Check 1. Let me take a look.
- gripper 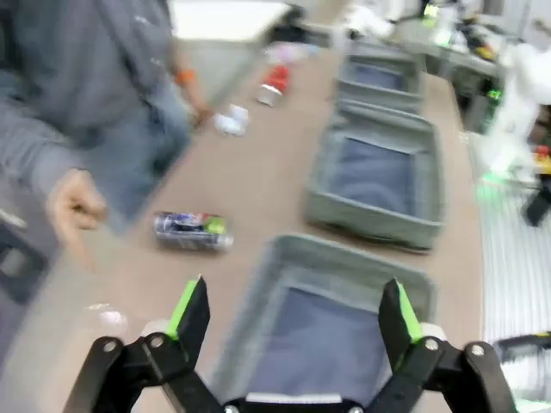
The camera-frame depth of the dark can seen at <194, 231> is 45 cm.
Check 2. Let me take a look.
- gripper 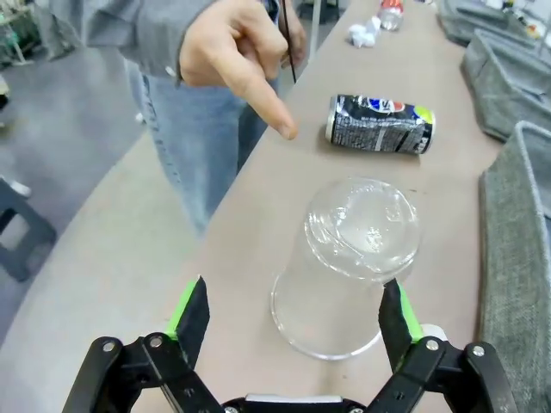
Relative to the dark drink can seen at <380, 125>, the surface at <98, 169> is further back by 109 cm.
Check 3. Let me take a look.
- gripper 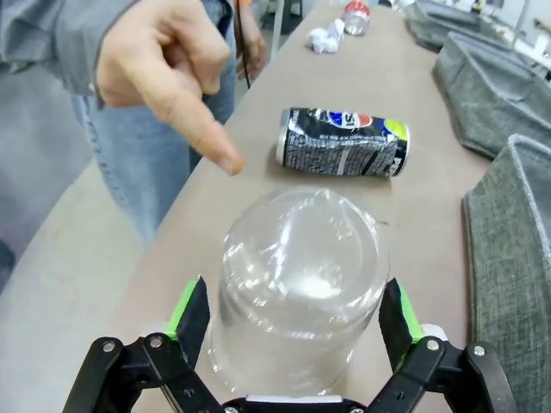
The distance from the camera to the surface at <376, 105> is 36 cm.
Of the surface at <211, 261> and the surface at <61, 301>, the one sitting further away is the surface at <61, 301>.
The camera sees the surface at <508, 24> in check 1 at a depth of 191 cm.
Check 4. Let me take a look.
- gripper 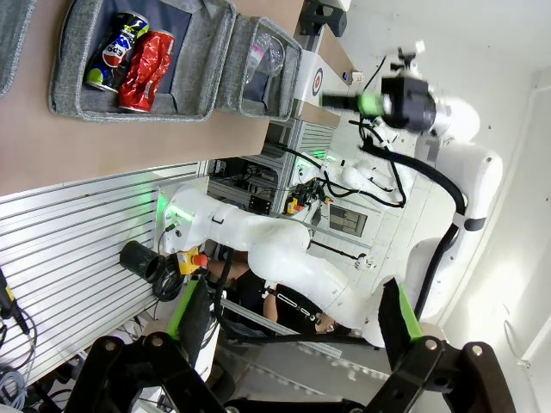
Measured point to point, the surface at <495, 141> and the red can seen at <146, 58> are 338 cm apart.
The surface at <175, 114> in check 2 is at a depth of 50 cm.
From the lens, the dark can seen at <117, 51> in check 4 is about 33 cm away.
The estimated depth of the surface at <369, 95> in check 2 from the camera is 39 cm.
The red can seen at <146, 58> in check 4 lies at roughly 39 cm from the camera.
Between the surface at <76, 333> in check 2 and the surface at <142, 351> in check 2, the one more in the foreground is the surface at <142, 351> in check 2.
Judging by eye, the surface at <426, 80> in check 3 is 44 cm from the camera.
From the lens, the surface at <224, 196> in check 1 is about 54 cm away.
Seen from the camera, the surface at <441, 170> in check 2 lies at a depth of 31 cm.
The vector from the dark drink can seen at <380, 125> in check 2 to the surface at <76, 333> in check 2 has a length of 124 cm.
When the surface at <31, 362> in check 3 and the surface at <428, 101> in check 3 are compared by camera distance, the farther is the surface at <31, 362> in check 3.
